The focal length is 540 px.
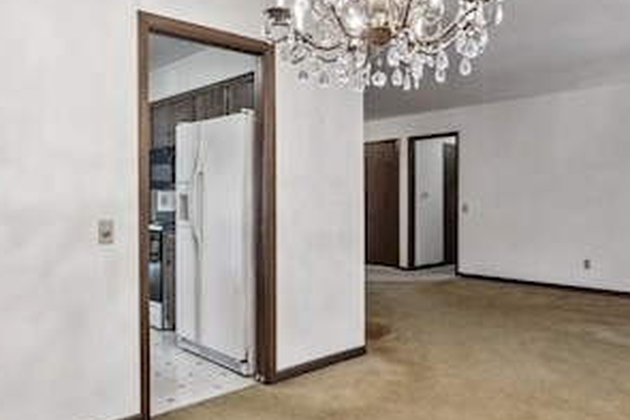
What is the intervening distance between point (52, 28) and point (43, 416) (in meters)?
1.78

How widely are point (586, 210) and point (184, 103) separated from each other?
4723mm

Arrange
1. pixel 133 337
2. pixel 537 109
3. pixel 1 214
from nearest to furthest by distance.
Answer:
pixel 1 214 < pixel 133 337 < pixel 537 109

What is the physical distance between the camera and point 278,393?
3.18 m

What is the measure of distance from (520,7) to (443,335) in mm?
2595

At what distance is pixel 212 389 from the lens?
129 inches

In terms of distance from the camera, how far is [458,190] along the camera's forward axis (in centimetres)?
761

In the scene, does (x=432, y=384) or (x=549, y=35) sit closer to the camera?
(x=432, y=384)

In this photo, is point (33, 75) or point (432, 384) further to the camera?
point (432, 384)

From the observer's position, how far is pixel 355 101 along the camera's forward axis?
3.81m

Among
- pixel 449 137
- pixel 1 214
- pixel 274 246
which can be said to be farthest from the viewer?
pixel 449 137

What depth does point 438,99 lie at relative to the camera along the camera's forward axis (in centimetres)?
705

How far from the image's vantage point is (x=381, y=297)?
613 centimetres

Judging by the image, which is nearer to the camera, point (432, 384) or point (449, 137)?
point (432, 384)

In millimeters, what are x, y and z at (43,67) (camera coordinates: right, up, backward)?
(-1232, 651, -2426)

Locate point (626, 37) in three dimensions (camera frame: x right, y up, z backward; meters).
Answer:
(2.55, 1.41, -4.39)

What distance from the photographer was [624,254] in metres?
6.03

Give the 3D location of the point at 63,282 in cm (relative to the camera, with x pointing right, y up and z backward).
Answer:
(-117, -34, -249)

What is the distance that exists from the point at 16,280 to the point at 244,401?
1.40 m

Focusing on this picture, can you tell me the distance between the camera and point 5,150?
2321mm

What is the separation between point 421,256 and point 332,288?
4811mm

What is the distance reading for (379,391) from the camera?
3.23m

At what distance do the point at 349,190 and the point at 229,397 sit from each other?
1.58m
